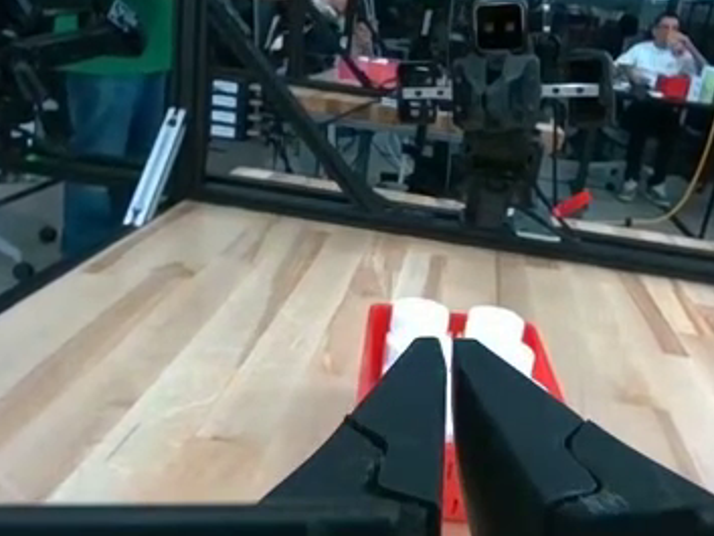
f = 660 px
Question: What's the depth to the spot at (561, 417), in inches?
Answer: Maybe 2.9 in.

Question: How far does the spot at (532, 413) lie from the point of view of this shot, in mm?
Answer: Close to 76 mm.

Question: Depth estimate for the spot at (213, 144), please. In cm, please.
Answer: Approximately 80.4 cm.

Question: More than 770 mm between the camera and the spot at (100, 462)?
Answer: nope

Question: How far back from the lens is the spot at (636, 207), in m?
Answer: About 3.512 m.

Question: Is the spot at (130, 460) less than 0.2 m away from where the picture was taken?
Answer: nope

